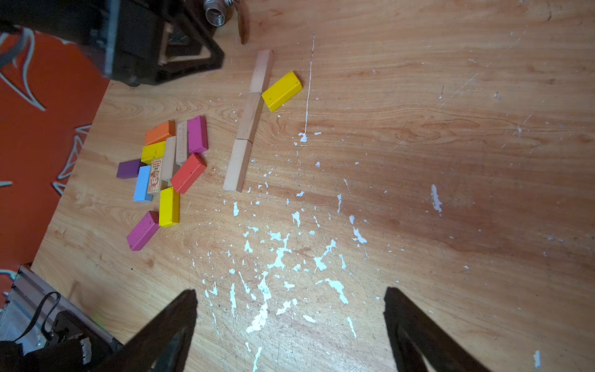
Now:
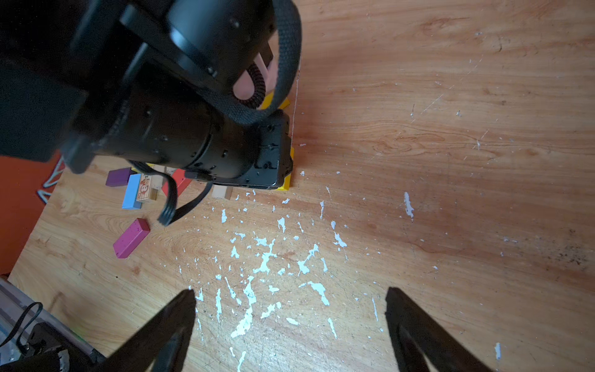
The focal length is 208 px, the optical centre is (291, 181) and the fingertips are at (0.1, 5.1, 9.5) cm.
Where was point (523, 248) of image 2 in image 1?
[570, 248]
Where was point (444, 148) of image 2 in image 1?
[479, 135]
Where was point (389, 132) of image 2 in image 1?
[414, 118]
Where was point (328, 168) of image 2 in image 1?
[346, 159]
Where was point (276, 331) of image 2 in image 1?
[292, 328]
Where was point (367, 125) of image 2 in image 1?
[389, 111]
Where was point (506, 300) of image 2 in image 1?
[548, 305]
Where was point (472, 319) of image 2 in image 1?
[508, 324]
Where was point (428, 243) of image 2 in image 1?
[459, 241]
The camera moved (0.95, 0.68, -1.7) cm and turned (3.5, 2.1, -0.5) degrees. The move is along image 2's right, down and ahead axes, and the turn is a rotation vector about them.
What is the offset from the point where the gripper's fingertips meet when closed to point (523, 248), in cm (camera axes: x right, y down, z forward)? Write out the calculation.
Match in image 1: (570, 248)
Lens distortion: small
With the camera's turn undone = (570, 248) rotated by (-3.5, -2.1, 0.5) degrees = (555, 261)
Shift in x = 555 - 523 = 32 px
Pixels from centre = 555 - 291 = 264 px
Depth = (focal length · move right - pixels from centre · move ahead) / shift = (208 · 0.95 - 264 · (-1.7)) / 32 = (197.6 - (-448.8)) / 32 = 646.4 / 32 = 20.2 cm
Right of the camera ≈ 22.6 cm
Down from the camera ≈ 6.1 cm
Offset = (right, down, depth) - fingertips = (22.6, 6.1, 20.2) - (0.1, 5.1, 9.5) = (22.5, 1.0, 10.7) cm
Would the fingertips close on that exact spot? no
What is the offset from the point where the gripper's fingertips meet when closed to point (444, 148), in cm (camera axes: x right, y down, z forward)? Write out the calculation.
Match in image 1: (479, 135)
Lens distortion: small
With the camera's turn undone = (479, 135) rotated by (-3.5, -2.1, 0.5) degrees = (464, 151)
Shift in x = 464 - 444 = 20 px
Pixels from centre = 464 - 291 = 173 px
Depth = (focal length · move right - pixels from centre · move ahead) / shift = (208 · 0.95 - 173 · (-1.7)) / 20 = (197.6 - (-294.1)) / 20 = 491.7 / 20 = 24.6 cm
Right of the camera ≈ 18.2 cm
Down from the camera ≈ -3.6 cm
Offset = (right, down, depth) - fingertips = (18.2, -3.6, 24.6) - (0.1, 5.1, 9.5) = (18.1, -8.7, 15.1) cm
Would the fingertips close on that exact spot? no
